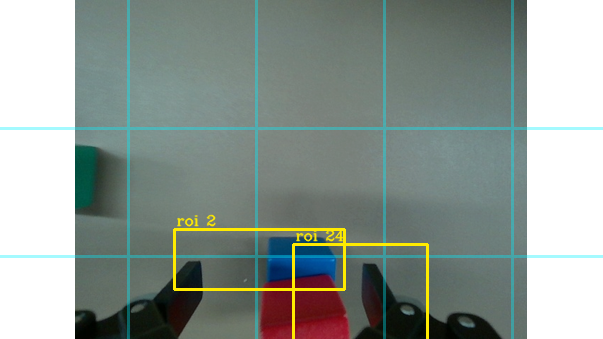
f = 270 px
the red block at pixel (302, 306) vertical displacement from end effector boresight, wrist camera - down: 0.02 m
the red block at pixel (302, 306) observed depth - 0.16 m
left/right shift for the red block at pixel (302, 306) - right: 0.01 m
